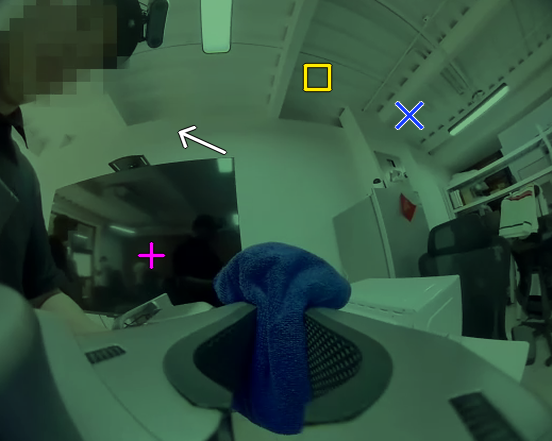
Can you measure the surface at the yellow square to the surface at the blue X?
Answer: 5.2 feet.
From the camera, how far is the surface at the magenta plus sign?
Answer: 1.9 feet.
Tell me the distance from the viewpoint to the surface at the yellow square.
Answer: 4.3 feet.
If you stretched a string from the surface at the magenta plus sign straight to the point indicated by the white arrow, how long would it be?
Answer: 4.3 feet.
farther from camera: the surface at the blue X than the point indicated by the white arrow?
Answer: Yes.
